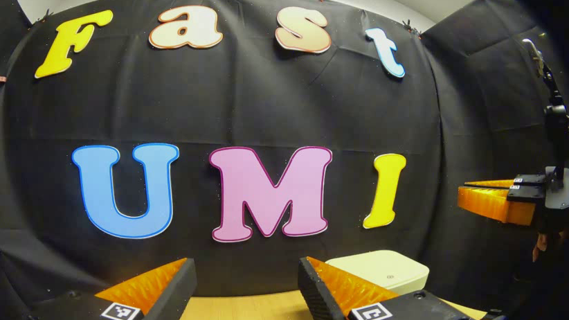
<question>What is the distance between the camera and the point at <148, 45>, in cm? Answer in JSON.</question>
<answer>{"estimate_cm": 49.8}</answer>
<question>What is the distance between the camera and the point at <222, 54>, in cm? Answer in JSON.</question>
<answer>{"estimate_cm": 56.0}</answer>
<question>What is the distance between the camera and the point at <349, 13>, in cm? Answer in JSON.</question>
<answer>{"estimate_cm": 69.7}</answer>
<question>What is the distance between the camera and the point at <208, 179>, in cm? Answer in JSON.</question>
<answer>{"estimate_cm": 56.0}</answer>
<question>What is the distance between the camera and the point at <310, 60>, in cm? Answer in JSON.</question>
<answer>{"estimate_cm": 63.4}</answer>
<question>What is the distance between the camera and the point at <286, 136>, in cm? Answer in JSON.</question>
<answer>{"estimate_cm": 61.6}</answer>
